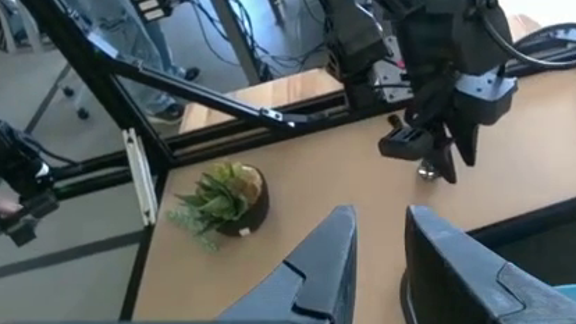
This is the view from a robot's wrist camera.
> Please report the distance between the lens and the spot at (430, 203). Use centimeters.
57.5 centimetres
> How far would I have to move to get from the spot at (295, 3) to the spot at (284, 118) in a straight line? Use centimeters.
242.1 centimetres
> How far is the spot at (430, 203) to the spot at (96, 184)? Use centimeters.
60.4 centimetres
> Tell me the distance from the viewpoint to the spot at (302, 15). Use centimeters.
281.0 centimetres
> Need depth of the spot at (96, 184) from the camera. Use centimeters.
86.2 centimetres
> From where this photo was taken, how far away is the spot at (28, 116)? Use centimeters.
325.5 centimetres
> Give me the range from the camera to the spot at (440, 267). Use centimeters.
7.4 centimetres
